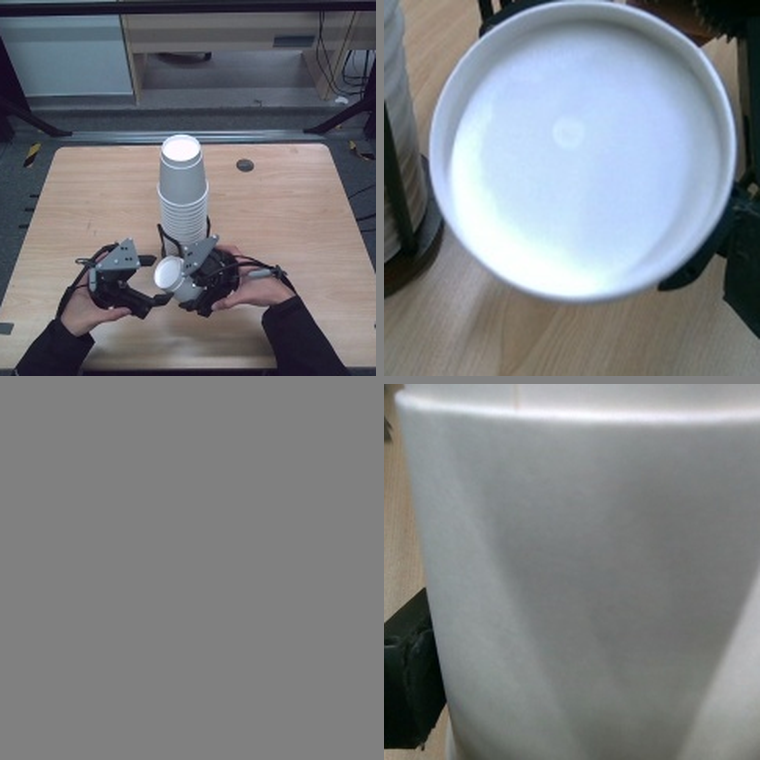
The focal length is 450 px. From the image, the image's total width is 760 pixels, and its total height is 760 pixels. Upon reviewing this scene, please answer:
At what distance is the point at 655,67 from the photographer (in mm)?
101

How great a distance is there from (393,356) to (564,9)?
164mm

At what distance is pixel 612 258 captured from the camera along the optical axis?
0.332ft

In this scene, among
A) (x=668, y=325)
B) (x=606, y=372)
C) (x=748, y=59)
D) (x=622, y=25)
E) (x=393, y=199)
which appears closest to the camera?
(x=622, y=25)

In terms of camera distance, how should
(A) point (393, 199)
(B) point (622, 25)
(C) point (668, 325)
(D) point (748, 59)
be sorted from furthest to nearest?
1. (C) point (668, 325)
2. (A) point (393, 199)
3. (D) point (748, 59)
4. (B) point (622, 25)

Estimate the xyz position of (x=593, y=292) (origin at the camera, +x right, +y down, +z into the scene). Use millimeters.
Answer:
(4, 23, 98)

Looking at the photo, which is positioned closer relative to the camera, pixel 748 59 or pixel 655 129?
pixel 655 129

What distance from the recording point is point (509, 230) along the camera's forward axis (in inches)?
4.03

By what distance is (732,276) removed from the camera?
0.102 m

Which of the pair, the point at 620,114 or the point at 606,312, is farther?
the point at 606,312

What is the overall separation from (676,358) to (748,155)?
0.115m

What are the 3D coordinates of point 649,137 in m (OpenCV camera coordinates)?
(0.017, -0.011, 0.102)

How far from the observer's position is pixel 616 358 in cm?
20.7

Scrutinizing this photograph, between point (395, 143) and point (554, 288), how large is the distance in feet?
0.310

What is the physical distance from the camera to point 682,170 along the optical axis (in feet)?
0.332

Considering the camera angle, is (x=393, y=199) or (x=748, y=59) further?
(x=393, y=199)

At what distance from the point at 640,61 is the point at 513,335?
0.481 feet

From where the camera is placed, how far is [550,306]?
0.216 m

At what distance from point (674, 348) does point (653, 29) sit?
6.40 inches

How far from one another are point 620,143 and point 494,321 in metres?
0.135

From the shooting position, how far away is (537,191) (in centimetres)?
10.3

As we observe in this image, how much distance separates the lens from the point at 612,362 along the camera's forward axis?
0.675 feet

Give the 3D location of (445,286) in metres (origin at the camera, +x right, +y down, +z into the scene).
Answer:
(-0.062, 0.048, 0.212)
